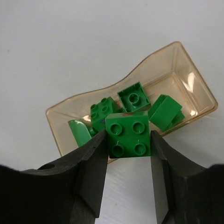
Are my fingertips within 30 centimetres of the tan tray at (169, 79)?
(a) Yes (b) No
a
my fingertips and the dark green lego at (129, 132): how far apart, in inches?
0.6 inches.
